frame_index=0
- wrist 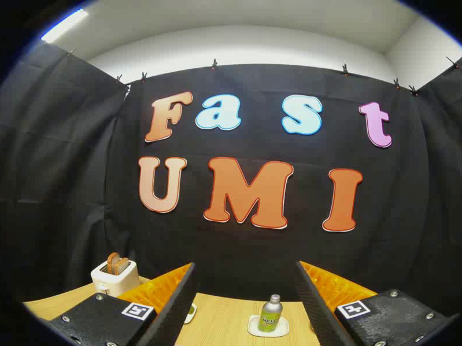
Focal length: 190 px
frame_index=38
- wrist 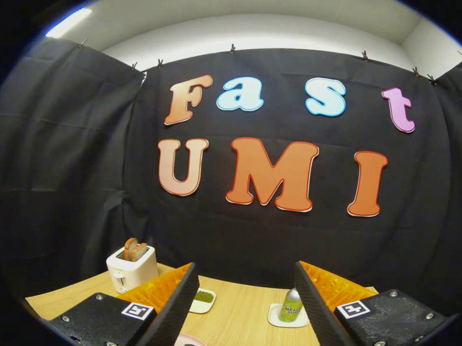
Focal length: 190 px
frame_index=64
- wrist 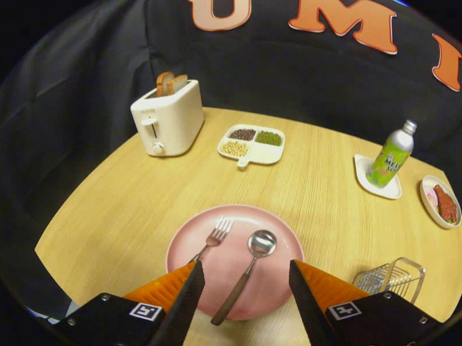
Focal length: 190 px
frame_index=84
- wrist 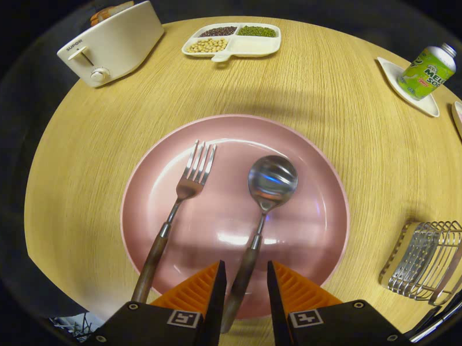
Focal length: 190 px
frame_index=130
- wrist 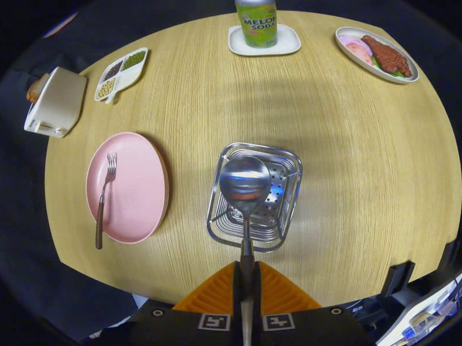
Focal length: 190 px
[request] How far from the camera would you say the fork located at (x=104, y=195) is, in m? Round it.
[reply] 0.31 metres
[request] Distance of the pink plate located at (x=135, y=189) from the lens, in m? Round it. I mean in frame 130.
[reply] 0.30 metres
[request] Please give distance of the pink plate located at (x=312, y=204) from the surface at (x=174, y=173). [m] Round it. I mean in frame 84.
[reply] 0.14 metres
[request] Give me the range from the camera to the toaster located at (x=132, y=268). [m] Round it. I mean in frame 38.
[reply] 0.44 metres
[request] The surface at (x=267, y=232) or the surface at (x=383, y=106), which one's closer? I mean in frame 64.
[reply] the surface at (x=267, y=232)
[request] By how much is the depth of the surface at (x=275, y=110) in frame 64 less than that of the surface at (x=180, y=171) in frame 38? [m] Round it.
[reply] 0.19 metres
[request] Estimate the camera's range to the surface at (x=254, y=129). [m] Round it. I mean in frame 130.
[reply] 0.27 metres
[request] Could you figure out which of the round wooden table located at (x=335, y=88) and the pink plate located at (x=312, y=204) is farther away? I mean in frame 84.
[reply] the round wooden table
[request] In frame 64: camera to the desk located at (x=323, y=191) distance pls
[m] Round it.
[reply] 0.36 metres
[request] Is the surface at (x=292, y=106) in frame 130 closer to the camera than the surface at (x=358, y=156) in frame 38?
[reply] yes
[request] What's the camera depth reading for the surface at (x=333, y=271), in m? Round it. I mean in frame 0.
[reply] 0.63 metres
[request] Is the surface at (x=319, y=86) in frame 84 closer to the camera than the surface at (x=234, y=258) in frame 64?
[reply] yes
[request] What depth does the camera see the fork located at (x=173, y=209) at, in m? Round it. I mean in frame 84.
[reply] 0.17 metres
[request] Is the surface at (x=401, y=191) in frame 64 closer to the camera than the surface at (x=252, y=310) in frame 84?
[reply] no
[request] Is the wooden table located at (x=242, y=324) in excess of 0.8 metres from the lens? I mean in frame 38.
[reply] no
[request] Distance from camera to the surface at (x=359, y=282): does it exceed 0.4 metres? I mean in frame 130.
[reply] no
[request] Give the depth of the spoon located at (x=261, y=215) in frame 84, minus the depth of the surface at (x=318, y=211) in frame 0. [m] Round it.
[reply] -0.54 metres
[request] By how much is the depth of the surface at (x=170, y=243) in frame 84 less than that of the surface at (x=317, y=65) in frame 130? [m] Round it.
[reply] 0.09 metres
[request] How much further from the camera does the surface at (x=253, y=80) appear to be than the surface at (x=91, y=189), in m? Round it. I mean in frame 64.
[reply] 0.24 metres
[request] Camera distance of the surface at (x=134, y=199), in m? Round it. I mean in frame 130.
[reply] 0.30 metres
